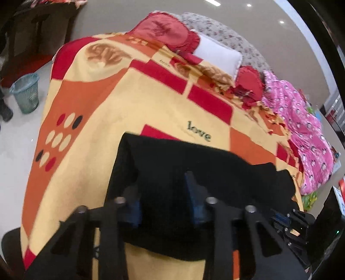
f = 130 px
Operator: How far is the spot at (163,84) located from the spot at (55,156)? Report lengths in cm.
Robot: Estimated: 25 centimetres.
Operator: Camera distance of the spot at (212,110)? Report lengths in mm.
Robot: 277 millimetres from the camera.
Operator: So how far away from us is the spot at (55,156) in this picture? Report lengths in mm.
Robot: Depth: 178 millimetres.
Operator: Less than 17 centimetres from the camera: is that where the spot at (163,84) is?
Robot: No
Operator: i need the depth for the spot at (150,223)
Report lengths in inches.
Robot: I'd say 4 inches.
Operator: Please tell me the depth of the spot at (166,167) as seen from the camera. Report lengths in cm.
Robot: Approximately 14 centimetres.
